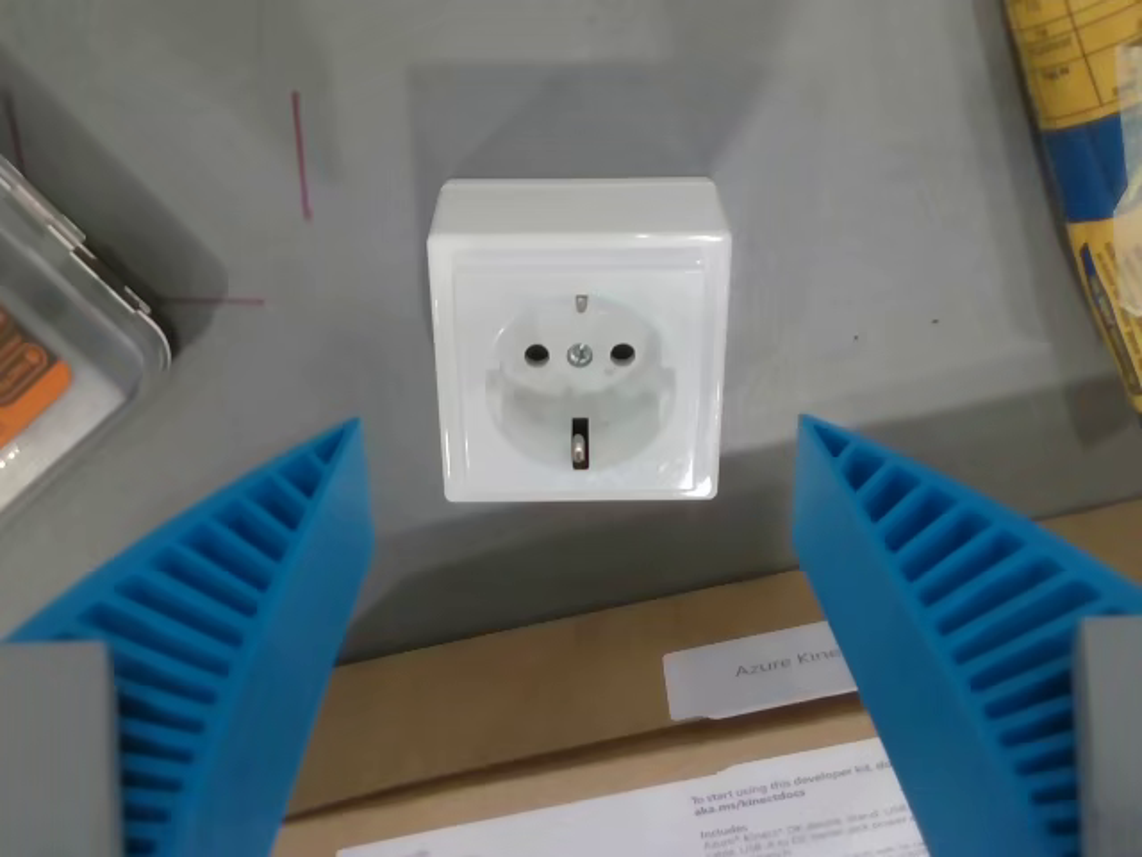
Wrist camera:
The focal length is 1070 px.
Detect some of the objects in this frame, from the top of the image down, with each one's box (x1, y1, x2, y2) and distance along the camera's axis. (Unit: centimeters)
yellow blue bag: [1005, 0, 1142, 412], 22.6 cm
clear plastic case: [0, 159, 171, 520], 25.0 cm
white power socket: [428, 179, 732, 502], 23.6 cm
brown cardboard box: [275, 502, 1142, 857], 27.3 cm

